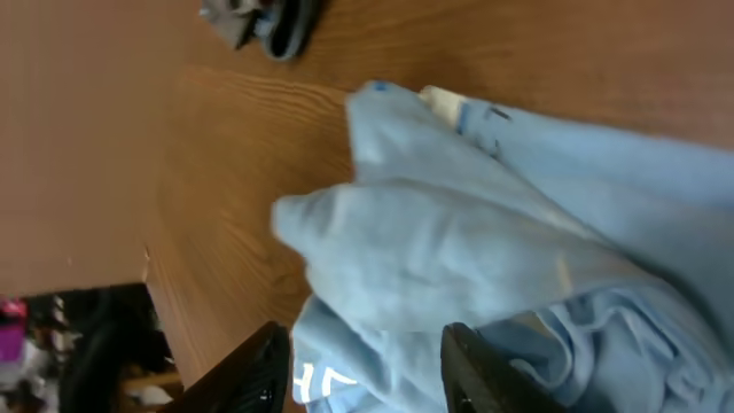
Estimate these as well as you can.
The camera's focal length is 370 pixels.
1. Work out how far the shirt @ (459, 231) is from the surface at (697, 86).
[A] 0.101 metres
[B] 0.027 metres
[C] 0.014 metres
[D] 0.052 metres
A
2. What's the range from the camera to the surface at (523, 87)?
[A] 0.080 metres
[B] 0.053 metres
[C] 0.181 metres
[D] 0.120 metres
C
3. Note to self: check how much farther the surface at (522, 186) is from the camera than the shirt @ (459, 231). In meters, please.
0.024 metres
